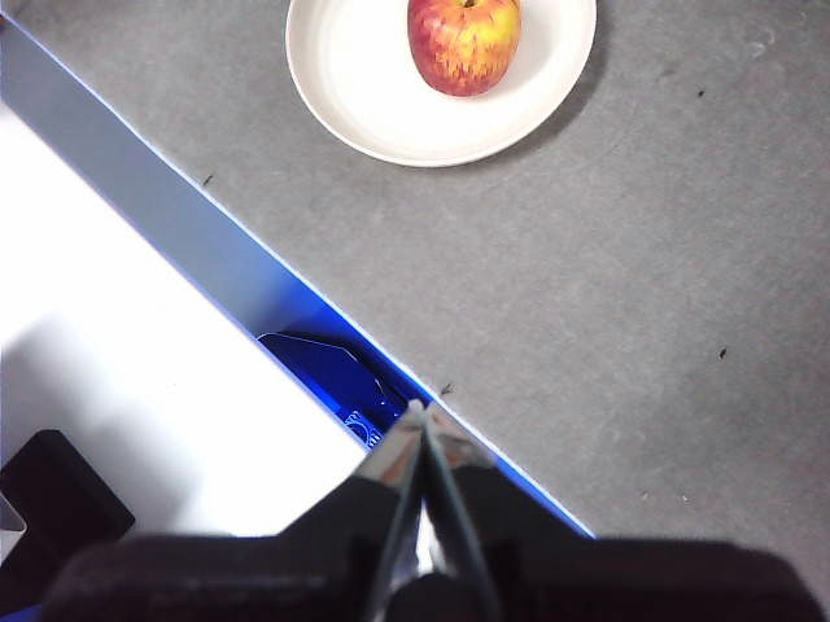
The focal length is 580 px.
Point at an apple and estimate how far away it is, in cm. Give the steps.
Position in the image: (464, 43)
Edge pixels: (410, 48), (516, 48)
Apparent size = 516 - 410 = 106 px
True size ≈ 6.3 cm
Depth = focal length · true size / apparent size = 580 · 6.3 / 106 = 34.5 cm
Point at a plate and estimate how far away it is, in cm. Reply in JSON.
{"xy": [376, 79], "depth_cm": 40.1}
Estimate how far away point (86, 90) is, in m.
0.431
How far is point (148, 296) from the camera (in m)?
0.388
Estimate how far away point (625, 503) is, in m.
0.331
